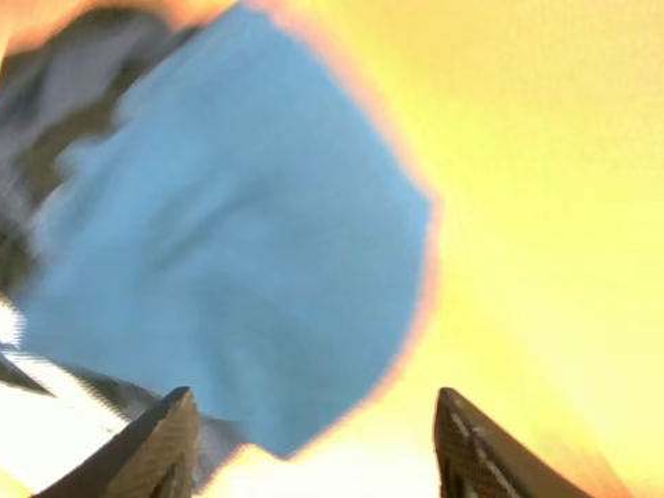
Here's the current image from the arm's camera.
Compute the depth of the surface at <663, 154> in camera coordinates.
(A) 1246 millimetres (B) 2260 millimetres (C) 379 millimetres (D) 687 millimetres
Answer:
(C) 379 millimetres
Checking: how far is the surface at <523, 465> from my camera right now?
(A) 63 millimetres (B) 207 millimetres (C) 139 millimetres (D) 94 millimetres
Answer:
(A) 63 millimetres
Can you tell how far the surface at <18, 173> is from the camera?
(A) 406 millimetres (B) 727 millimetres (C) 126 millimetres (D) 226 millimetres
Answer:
(D) 226 millimetres
